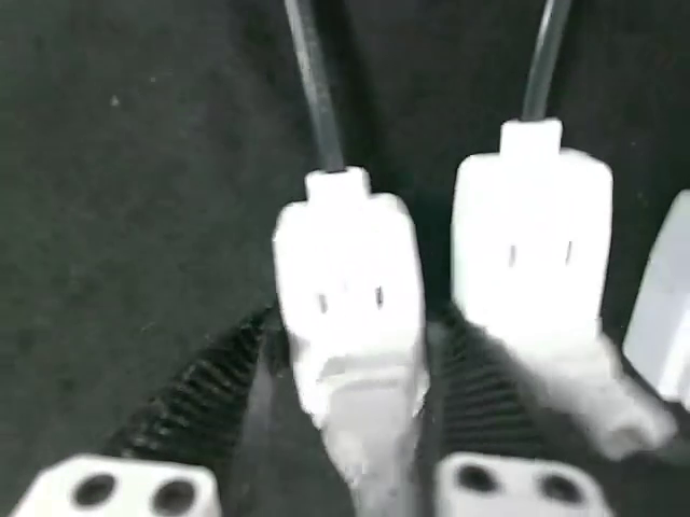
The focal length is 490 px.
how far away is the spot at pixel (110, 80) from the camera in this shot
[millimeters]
About 111 mm
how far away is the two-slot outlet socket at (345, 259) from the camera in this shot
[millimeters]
About 103 mm
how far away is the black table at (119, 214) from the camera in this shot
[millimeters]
About 125 mm
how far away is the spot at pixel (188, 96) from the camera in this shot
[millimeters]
About 111 mm
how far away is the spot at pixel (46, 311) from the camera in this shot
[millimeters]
About 140 mm
